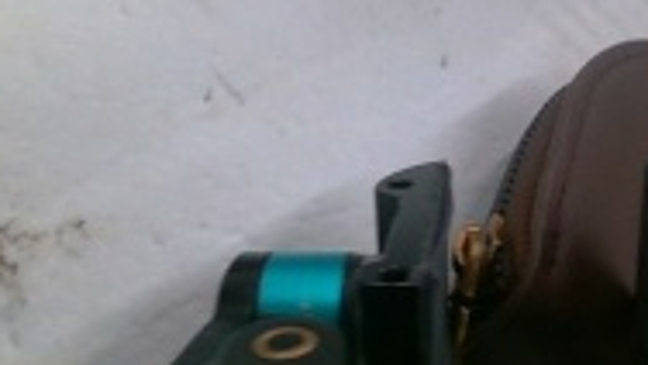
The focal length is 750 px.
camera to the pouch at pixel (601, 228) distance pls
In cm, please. 10.9cm
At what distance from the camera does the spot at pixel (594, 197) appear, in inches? 4.5in
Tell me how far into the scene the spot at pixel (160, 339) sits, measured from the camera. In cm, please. 9.7cm
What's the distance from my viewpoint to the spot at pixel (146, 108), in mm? 113mm
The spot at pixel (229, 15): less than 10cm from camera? Nope
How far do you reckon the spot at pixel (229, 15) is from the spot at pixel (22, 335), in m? 0.061m
